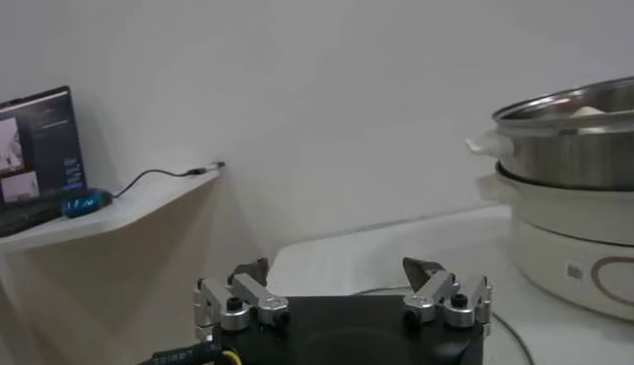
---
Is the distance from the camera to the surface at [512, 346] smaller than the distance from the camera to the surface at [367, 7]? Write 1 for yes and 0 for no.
1
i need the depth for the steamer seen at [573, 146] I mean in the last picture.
approximately 32 centimeters
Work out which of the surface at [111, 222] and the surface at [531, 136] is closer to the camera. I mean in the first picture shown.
the surface at [531, 136]
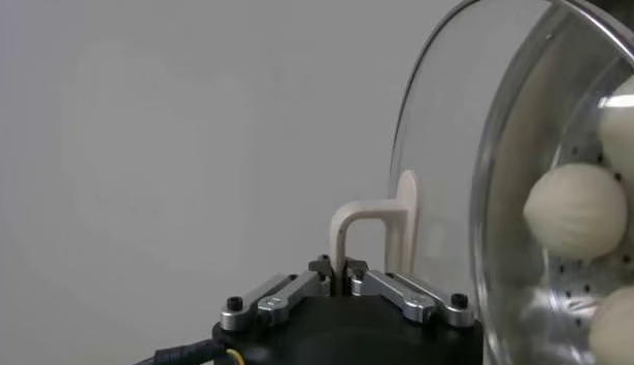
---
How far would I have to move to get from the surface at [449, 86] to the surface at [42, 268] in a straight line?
approximately 71 centimeters
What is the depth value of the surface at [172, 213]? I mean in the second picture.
approximately 53 centimeters
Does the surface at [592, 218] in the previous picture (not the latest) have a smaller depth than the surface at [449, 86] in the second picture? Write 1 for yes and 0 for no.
1
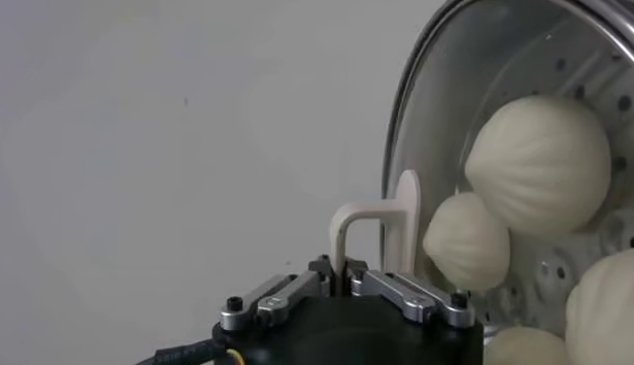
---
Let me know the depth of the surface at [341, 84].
approximately 47 centimeters
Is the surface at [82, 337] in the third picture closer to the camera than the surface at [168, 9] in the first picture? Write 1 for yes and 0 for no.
1
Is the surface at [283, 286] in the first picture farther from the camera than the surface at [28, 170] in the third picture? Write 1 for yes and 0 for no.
1
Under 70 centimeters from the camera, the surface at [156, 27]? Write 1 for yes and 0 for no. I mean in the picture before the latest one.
1
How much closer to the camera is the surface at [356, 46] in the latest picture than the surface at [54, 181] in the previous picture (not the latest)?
8 centimeters
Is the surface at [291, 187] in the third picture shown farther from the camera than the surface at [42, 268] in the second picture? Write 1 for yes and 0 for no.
0
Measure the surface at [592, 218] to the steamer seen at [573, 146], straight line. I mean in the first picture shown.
approximately 7 centimeters
